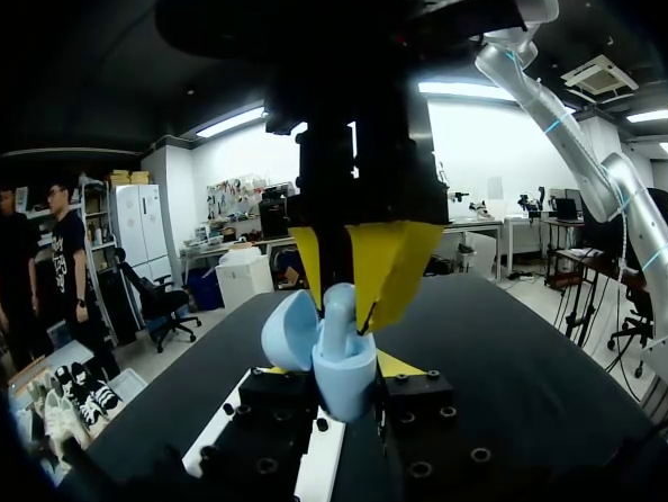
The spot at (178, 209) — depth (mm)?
3093 millimeters.
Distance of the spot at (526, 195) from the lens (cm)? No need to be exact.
215 centimeters.
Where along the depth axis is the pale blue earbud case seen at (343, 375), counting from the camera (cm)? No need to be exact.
7 centimeters.
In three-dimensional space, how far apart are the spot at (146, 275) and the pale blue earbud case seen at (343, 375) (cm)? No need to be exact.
351 centimeters.
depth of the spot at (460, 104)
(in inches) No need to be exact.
99 inches.
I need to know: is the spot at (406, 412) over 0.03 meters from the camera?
Yes.
